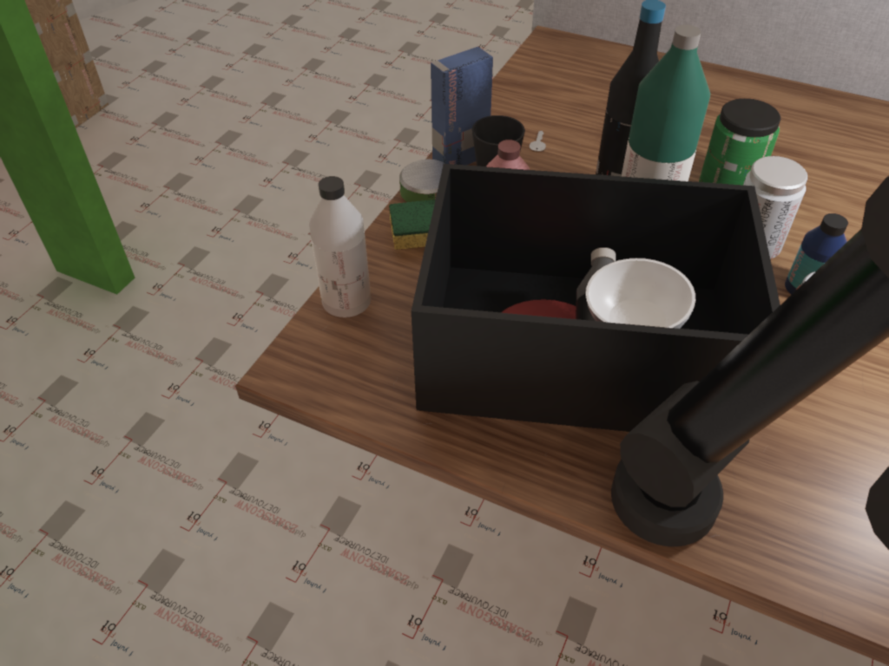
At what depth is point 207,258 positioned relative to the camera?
221.9cm

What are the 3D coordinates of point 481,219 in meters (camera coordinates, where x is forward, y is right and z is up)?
(1.052, 0.048, 0.148)

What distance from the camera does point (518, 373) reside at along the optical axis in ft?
2.894

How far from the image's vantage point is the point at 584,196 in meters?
1.003

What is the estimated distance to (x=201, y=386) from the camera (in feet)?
6.278

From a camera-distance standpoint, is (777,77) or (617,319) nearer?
(617,319)

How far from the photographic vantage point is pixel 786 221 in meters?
1.077

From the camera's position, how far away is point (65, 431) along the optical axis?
5.993ft

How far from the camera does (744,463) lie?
904mm

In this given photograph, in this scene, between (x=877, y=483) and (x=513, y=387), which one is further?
(x=513, y=387)

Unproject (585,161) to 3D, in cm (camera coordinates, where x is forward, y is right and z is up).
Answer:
(129.3, 22.7, 27.6)

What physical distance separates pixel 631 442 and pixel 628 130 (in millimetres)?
510

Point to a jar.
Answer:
(740,140)

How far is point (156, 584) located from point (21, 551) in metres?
0.302

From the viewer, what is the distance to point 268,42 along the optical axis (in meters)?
3.041

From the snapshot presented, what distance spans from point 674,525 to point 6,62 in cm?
159.3

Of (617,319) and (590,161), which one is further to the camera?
(590,161)

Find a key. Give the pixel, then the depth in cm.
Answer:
[537, 144], 132.1 cm

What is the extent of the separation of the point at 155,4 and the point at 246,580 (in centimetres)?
260.0
